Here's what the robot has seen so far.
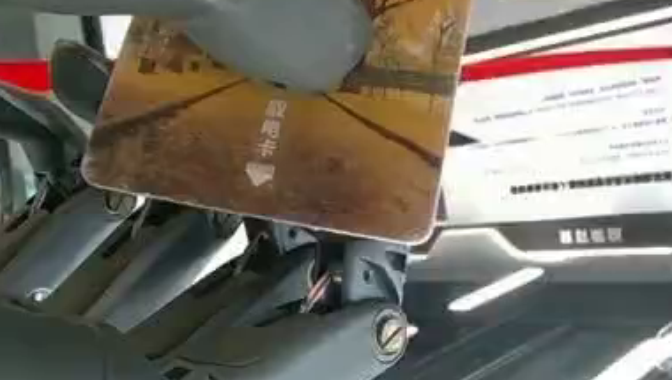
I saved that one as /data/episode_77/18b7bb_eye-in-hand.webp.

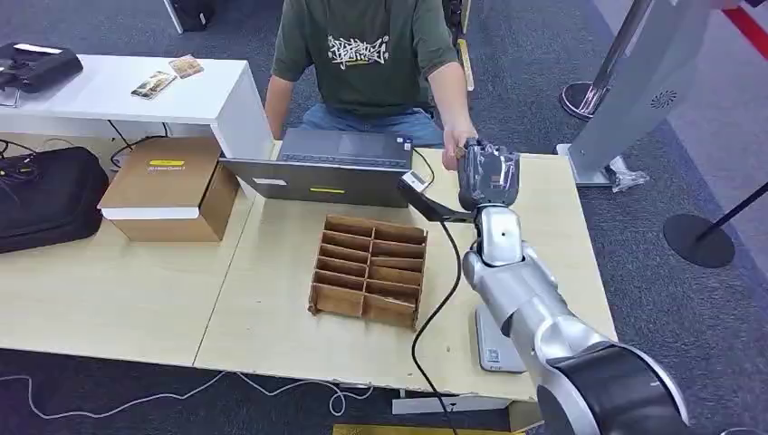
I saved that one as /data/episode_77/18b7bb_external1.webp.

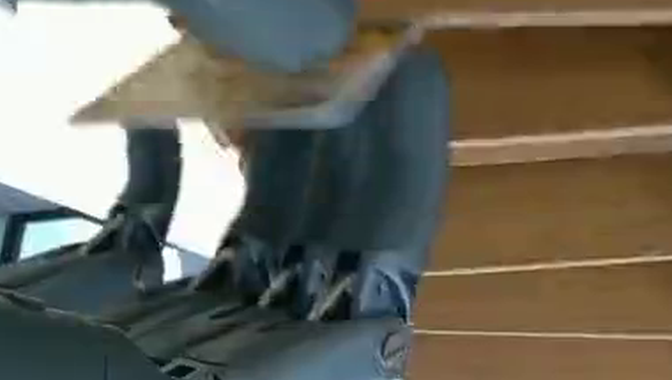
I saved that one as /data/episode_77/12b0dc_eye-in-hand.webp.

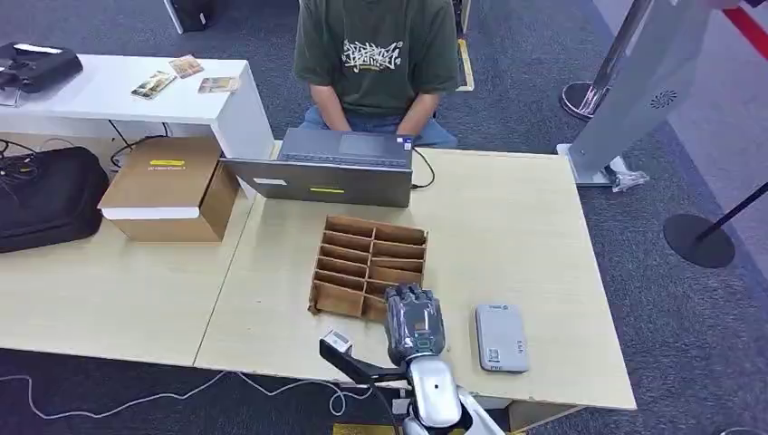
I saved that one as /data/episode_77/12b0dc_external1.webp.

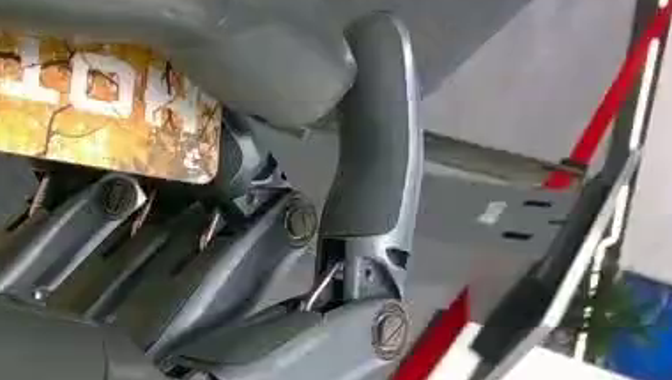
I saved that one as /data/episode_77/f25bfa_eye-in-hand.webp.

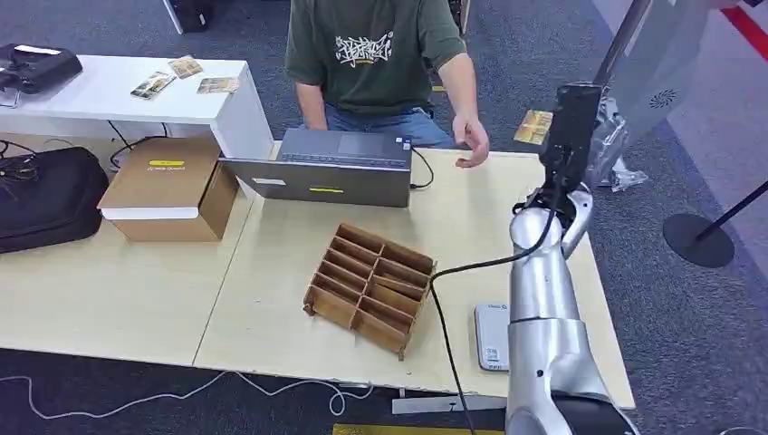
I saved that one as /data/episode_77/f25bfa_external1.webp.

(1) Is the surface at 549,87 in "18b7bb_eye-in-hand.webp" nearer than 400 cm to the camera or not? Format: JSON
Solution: {"value": false}
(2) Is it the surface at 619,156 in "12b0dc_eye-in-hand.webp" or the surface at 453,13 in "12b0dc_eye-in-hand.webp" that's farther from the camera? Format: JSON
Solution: {"value": "surface at 619,156 in \"12b0dc_eye-in-hand.webp\""}
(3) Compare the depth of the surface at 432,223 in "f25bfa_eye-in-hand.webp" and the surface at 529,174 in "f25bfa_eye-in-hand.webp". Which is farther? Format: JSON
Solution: {"value": "surface at 529,174 in \"f25bfa_eye-in-hand.webp\""}
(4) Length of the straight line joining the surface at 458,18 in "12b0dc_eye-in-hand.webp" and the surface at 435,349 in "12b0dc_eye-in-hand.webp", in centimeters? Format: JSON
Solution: {"value_cm": 14}
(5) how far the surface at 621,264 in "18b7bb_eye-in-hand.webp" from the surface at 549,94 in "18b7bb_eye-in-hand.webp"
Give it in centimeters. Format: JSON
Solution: {"value_cm": 173}
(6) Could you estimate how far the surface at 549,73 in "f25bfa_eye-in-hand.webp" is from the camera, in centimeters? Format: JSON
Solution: {"value_cm": 471}
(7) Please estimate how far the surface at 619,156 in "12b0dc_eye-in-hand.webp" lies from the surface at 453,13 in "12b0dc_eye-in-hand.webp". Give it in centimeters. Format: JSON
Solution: {"value_cm": 7}
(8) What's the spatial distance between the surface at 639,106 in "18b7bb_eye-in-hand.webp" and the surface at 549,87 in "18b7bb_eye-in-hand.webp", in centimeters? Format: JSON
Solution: {"value_cm": 85}
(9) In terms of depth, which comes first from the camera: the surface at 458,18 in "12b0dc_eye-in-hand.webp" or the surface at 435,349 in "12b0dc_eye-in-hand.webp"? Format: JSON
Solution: {"value": "surface at 458,18 in \"12b0dc_eye-in-hand.webp\""}
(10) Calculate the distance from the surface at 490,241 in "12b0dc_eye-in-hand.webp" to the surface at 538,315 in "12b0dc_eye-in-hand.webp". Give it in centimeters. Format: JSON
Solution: {"value_cm": 3}
